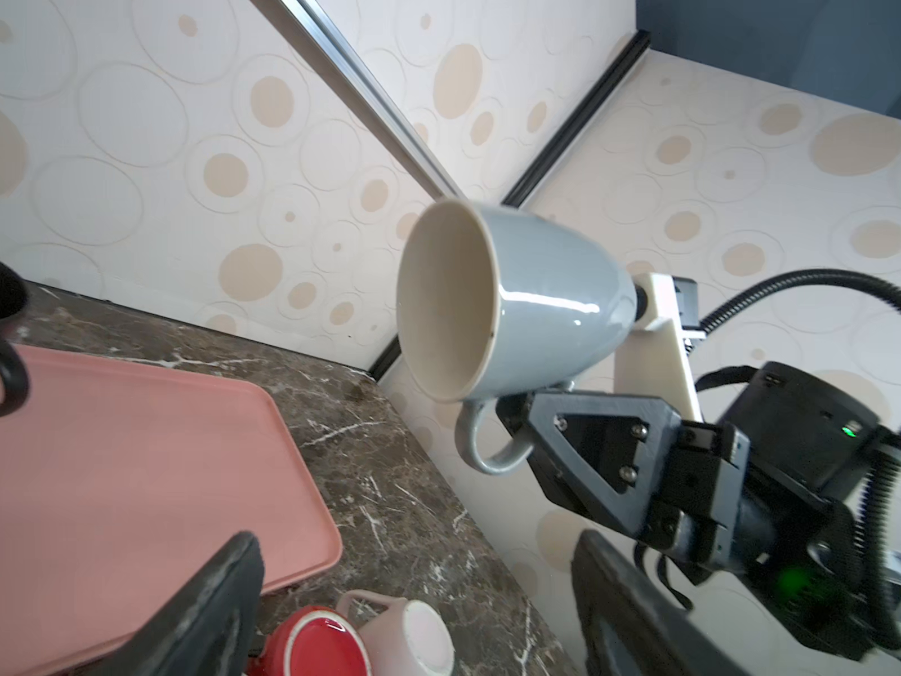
Horizontally in the image, the gray mug at (514, 297) is, relative to the handle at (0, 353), to the right.
As seen in the photo, from the pink tray at (53, 515) the gripper is off to the right.
Given the location of the handle at (0, 353), the move that brings the pale pink mug at (405, 637) there in camera terms is 26.1 centimetres left, 20.2 centimetres up and 4.1 centimetres back.
Gripper direction (vertical, image) to get away from the gray mug at (514, 297): down.
Pushing the gray mug at (514, 297) to the pale pink mug at (405, 637) moves it, in depth from the camera, farther
the on-screen vertical direction for getting the gray mug at (514, 297) to the pink tray at (53, 515) is down
